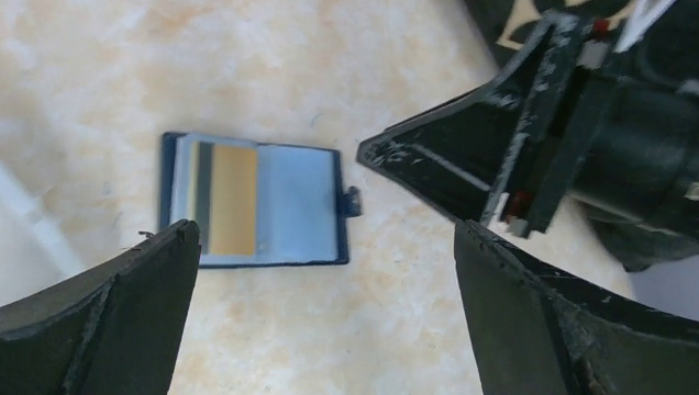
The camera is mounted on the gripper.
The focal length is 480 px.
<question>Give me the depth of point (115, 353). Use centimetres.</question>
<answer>It's about 9.1 cm away.</answer>
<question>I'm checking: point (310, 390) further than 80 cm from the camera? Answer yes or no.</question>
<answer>No.</answer>
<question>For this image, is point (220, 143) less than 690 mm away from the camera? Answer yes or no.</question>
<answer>Yes.</answer>
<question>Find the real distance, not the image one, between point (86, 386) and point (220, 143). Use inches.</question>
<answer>It's about 11.9 in.</answer>
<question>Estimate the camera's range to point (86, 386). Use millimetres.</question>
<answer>About 80 mm from the camera.</answer>
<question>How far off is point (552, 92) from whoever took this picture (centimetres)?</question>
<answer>Around 18.3 cm.</answer>
